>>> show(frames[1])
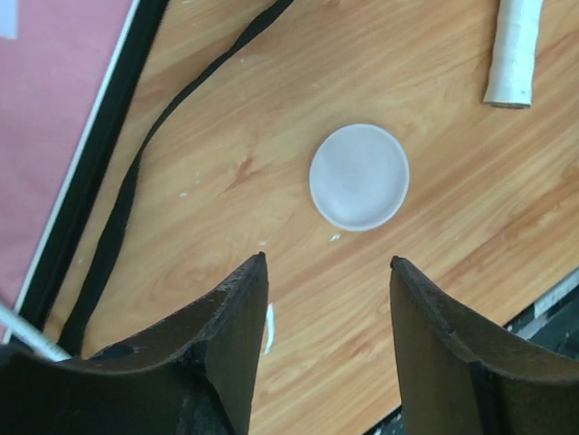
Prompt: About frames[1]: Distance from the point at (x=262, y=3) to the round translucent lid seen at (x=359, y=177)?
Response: 11.5 cm

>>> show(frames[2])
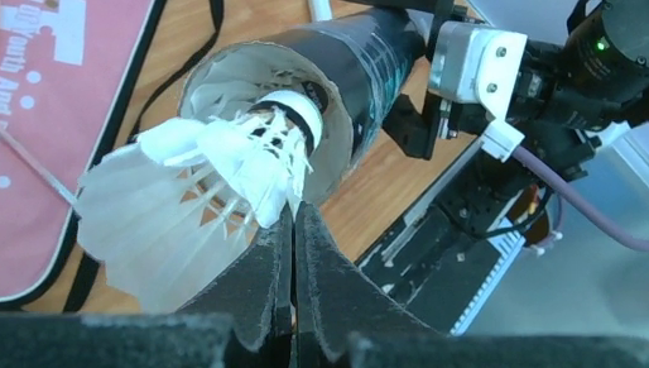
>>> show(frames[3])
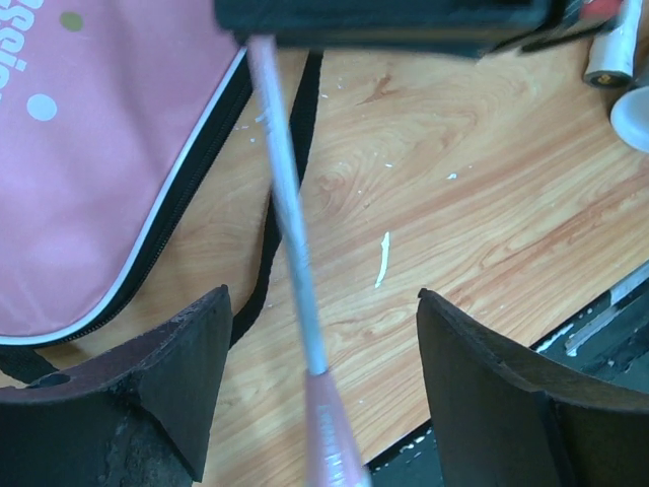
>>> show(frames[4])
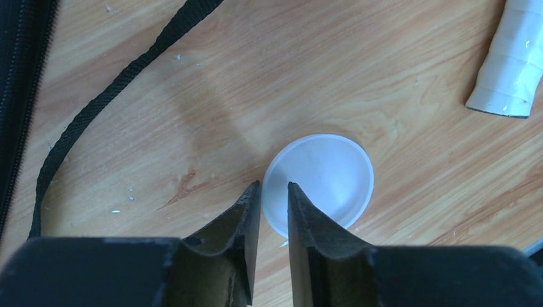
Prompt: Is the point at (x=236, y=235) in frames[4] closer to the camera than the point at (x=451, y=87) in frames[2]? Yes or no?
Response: Yes

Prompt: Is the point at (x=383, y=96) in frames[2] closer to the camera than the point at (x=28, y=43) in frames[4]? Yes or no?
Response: No

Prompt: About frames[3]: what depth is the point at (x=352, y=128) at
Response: 25.0 cm

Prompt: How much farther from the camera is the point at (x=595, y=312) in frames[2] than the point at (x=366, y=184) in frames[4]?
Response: 53.1 cm

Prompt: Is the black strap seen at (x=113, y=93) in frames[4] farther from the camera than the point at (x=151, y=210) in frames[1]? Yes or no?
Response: No

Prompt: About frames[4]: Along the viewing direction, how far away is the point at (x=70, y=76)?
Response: 11.3 cm

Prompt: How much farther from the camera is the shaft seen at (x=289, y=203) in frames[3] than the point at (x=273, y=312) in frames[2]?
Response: 5.7 cm

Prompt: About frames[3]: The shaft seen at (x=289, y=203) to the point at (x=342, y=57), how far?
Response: 14.5 cm

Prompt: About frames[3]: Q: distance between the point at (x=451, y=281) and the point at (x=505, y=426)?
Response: 21.1 cm

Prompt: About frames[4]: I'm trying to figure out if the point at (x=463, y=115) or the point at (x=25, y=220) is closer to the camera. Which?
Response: The point at (x=25, y=220)

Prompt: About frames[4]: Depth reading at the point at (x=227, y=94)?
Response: 13.2 cm

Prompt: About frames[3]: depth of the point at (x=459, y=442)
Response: 10.2 cm

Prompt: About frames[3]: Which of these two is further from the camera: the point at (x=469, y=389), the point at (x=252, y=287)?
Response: The point at (x=252, y=287)

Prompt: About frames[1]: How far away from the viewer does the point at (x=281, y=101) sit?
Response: 26.5 cm

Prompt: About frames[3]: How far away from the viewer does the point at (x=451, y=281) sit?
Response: 28.2 cm

